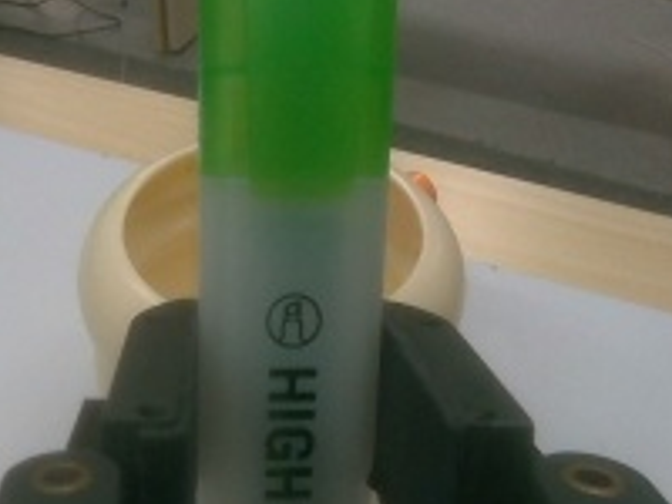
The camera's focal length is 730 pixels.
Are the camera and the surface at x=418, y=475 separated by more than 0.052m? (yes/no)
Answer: Yes.
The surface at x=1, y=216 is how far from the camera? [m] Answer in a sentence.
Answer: The surface at x=1, y=216 sits 0.333m from the camera.
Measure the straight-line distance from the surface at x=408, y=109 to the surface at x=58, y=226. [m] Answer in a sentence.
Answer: distance from the surface at x=408, y=109 to the surface at x=58, y=226 is roughly 1.447m
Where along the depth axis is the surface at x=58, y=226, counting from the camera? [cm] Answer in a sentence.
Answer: From the lens, the surface at x=58, y=226 is about 33.2cm away.
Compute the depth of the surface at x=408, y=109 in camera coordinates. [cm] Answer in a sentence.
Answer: The surface at x=408, y=109 lies at roughly 171.7cm from the camera.
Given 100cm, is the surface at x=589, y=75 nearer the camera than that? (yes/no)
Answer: No.
